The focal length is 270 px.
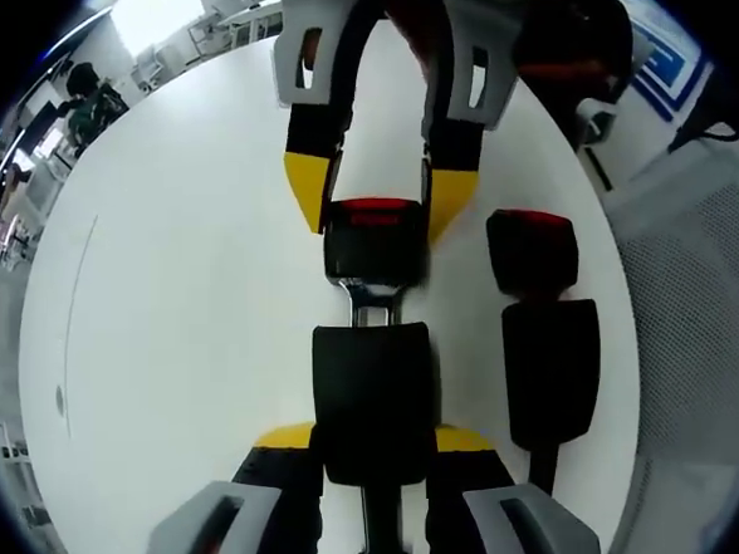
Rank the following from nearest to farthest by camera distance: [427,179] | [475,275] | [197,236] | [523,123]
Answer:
[427,179]
[475,275]
[197,236]
[523,123]

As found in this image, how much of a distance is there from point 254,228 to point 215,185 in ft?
0.233

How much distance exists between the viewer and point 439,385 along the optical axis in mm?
125

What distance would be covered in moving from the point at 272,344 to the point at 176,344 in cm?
7.8

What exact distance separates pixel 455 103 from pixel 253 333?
0.507ft

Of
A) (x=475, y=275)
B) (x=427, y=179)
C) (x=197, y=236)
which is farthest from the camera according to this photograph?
(x=197, y=236)

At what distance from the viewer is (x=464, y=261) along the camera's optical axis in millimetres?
147

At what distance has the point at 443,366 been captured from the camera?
128 millimetres

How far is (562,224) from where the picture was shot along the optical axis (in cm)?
11.9

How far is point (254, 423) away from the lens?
0.123 metres

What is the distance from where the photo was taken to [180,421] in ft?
0.406

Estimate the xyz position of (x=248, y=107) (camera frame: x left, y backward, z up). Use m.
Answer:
(0.133, -0.229, 0.191)

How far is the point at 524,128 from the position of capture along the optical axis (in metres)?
0.189

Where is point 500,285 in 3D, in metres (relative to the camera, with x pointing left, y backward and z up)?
(-0.074, -0.137, -0.004)

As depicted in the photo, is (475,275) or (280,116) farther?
(280,116)

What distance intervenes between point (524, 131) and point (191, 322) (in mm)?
311

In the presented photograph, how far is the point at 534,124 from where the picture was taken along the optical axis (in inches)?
7.57

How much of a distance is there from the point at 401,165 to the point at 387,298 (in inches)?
3.89

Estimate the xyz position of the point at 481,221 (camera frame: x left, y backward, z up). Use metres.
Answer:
(-0.071, -0.156, 0.036)

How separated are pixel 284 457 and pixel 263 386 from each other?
7.1 centimetres

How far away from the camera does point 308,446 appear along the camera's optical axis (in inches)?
2.98

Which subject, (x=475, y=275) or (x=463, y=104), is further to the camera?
(x=475, y=275)

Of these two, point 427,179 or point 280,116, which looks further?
point 280,116
